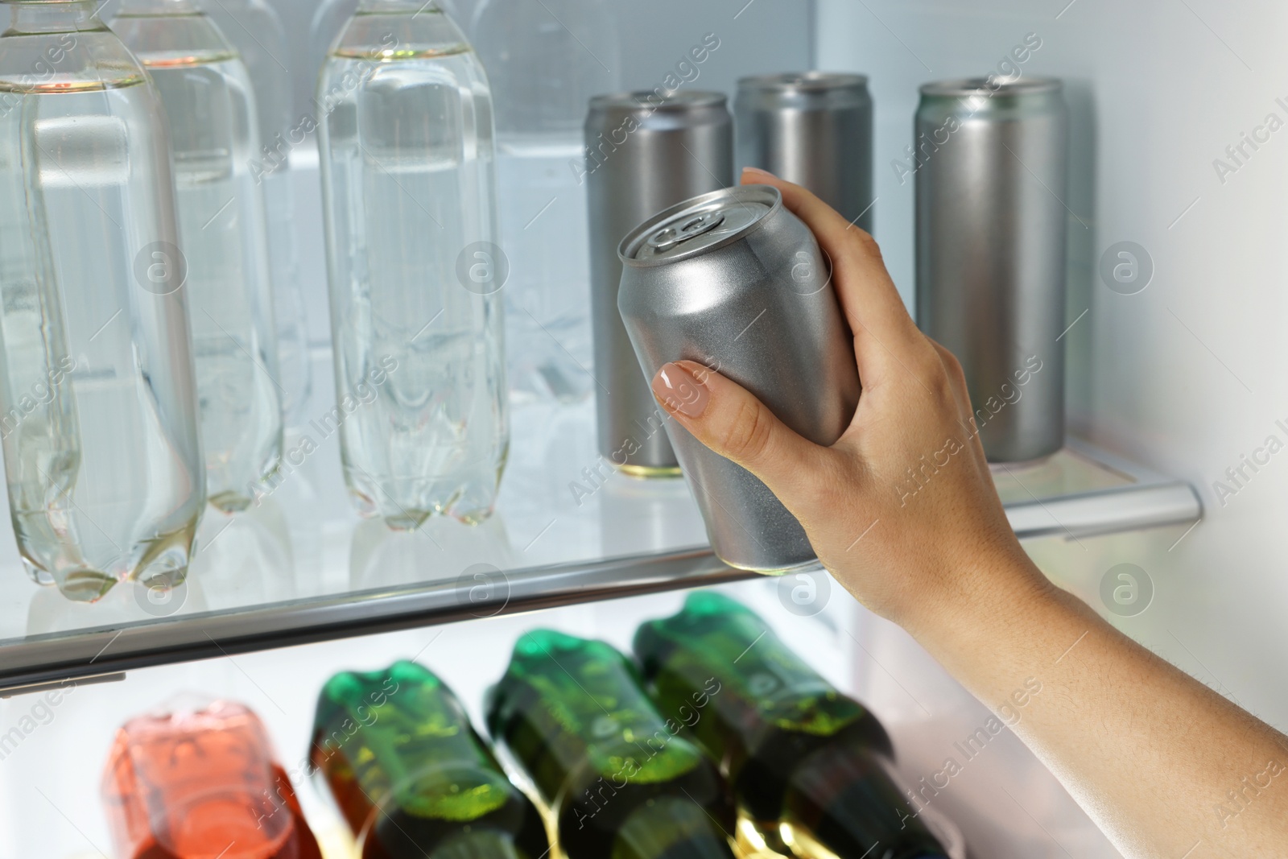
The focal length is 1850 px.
### Check: the can lid at (699, 225) nearer than 1200 mm to camera? Answer yes or no.
Yes.

### Check: the silver aluminum can at (753, 340) nearer than 900 mm to camera? Answer yes or no.
Yes.

### Check: pixel (703, 729) nearer than 1000 mm to camera? Answer yes or no.
Yes.

